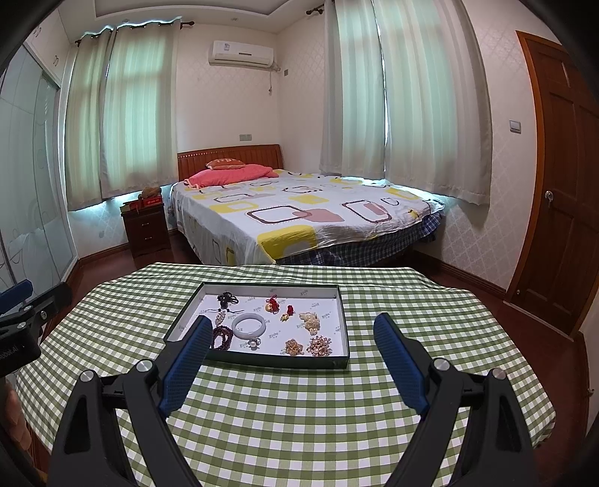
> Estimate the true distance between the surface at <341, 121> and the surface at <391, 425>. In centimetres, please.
222.8 cm
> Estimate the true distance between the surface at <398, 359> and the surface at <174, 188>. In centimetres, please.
246.8 cm
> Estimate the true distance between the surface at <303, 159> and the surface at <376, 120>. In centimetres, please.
119.6 cm
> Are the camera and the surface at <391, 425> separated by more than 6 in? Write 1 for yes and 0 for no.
1
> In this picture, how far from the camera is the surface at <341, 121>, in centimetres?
184.4 cm
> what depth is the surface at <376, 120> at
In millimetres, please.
1565 mm
